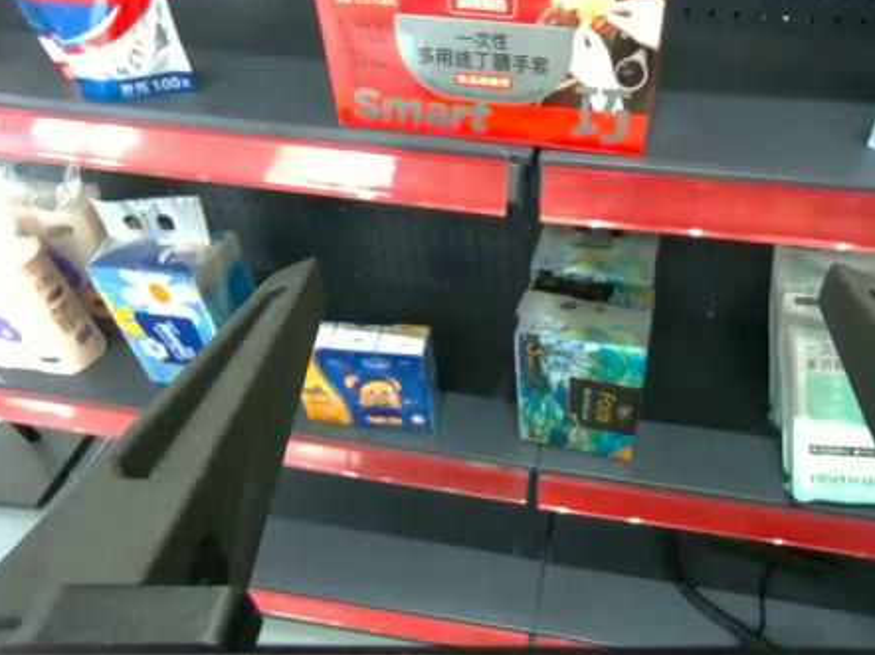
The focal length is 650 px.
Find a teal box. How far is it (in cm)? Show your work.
Pixel: (584, 349)
Endpoints: (518, 365), (643, 385)
Apparent size = √((643 − 518)² + (385 − 365)²) = 127 px
Actual size ≈ 12.7 cm
Depth = focal length × actual size ÷ apparent size = 650 × 12.7 ÷ 127 = 65.0 cm
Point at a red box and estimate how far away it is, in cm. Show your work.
Pixel: (487, 44)
Endpoints: (321, 27), (659, 54)
Apparent size = √((659 − 321)² + (54 − 27)²) = 339 px
Actual size ≈ 23.3 cm
Depth = focal length × actual size ÷ apparent size = 650 × 23.3 ÷ 339 = 44.7 cm
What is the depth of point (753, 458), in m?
0.754
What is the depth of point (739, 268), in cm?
86.6
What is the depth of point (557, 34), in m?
0.429
